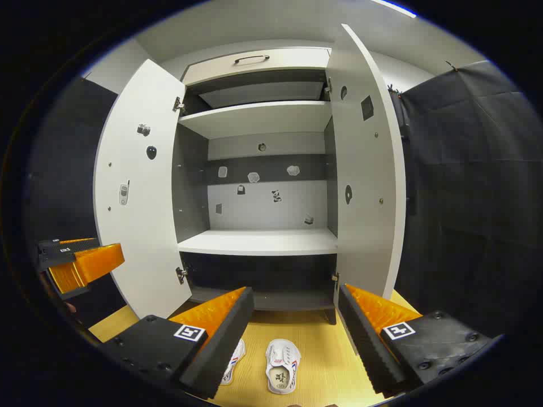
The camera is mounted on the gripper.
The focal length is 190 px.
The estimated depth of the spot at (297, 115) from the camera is 20 inches.
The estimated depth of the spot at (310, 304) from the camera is 17 inches.
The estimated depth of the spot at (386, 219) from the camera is 8 inches.
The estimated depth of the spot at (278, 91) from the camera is 22 inches.
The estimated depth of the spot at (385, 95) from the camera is 6 inches.
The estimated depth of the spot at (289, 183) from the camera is 27 inches.
